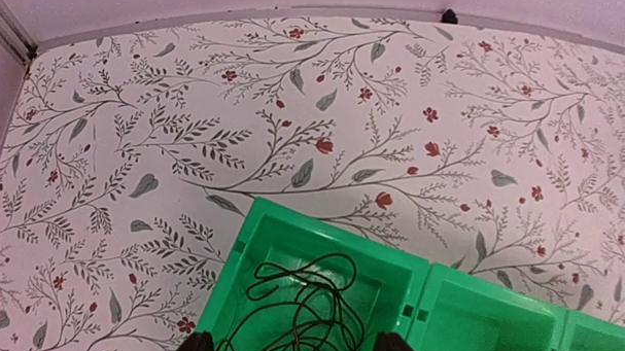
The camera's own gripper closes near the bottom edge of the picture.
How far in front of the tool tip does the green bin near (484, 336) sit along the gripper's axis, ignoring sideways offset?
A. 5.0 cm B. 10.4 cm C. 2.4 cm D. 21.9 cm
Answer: B
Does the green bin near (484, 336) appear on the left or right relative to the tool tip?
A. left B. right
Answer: B
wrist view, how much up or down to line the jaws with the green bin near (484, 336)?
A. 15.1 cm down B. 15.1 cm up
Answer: A
